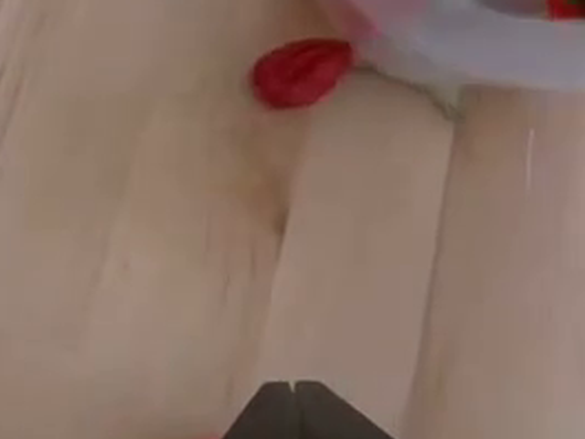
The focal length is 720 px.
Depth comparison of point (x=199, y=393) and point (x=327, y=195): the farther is point (x=327, y=195).
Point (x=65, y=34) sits 19.7cm from the camera.
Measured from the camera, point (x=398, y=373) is 20.1cm away.
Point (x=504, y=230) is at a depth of 22.5cm.
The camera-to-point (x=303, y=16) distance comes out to 22.3cm.
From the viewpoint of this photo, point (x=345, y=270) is 20.4cm away.
